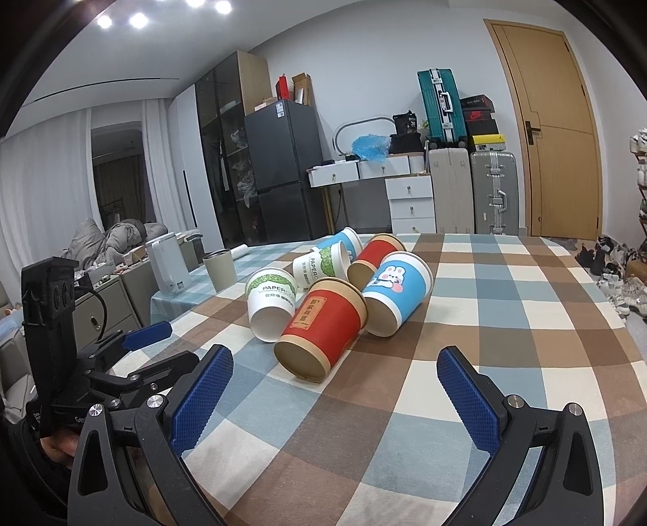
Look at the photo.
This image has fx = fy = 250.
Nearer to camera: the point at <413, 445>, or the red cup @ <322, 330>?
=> The point at <413, 445>
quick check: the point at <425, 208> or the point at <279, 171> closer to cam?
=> The point at <425, 208>
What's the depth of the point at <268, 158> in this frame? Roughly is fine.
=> 91 in
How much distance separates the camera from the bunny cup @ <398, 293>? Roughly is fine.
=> 10 in
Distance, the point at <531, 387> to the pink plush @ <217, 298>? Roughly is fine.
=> Not in frame
